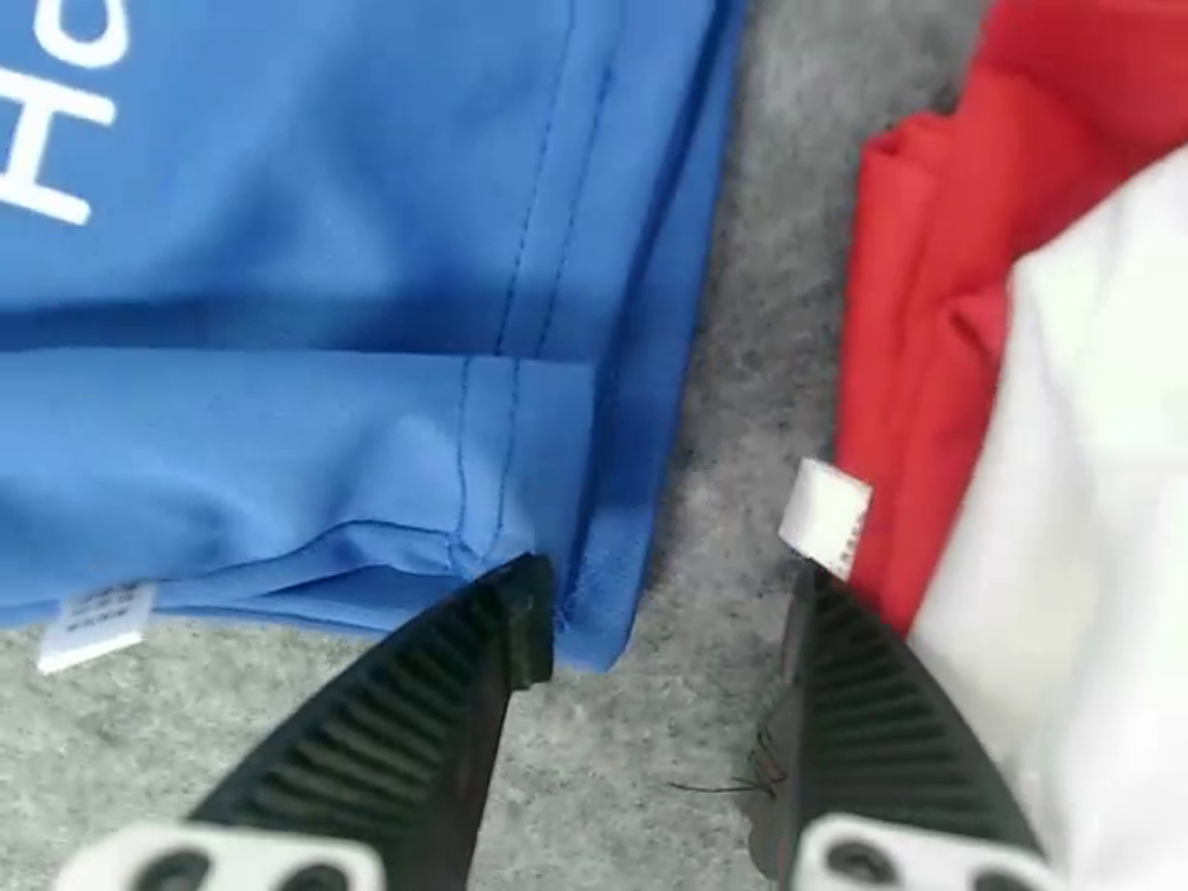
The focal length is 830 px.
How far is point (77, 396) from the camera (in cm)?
11.0
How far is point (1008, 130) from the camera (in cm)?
10.2
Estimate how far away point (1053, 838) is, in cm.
8.3
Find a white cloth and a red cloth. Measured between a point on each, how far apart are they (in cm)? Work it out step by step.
White cloth: at (1049, 630), depth ≈ 9.3 cm
Red cloth: at (1073, 101), depth ≈ 9.7 cm
Offset across the image ≈ 6.0 cm
Depth offset = 9.7 - 9.3 = 0.4 cm
Total distance = sqrt(offset across the image^2 + depth offset^2) = sqrt(6.0^2 + 0.4^2) = 6.0 cm
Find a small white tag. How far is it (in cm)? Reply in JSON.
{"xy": [101, 622], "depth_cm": 12.1}
